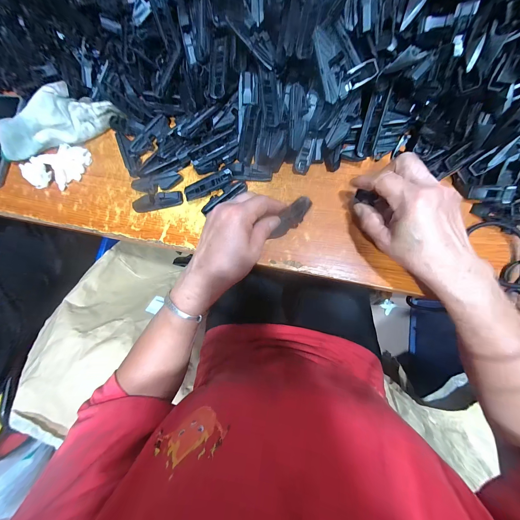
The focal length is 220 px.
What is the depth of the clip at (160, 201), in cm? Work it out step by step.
Opposite edges: (132, 206), (183, 197)
Real span ≈ 7.5 cm
Apparent span = √((183 − 132)² + (206 − 197)²) = 52 px
Depth = focal length × real span / apparent span = 220 × 7.5 / 52 = 31.7 cm
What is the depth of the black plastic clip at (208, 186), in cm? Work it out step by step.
Opposite edges: (185, 195), (232, 175)
Real span ≈ 7.3 cm
Apparent span = √((232 − 185)² + (195 − 175)²) = 51 px
Depth = focal length × real span / apparent span = 220 × 7.3 / 51 = 31.5 cm
